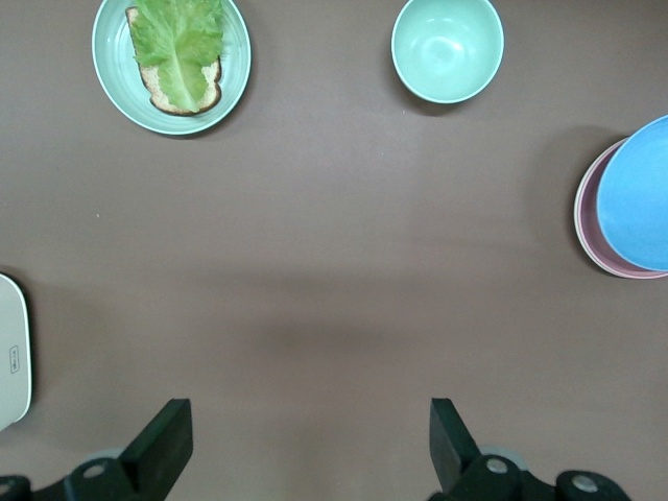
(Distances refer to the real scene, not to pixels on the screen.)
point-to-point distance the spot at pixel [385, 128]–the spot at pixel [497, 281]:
26.6 cm
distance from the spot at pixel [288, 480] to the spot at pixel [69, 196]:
53.0 cm
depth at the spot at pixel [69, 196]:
55.9 cm
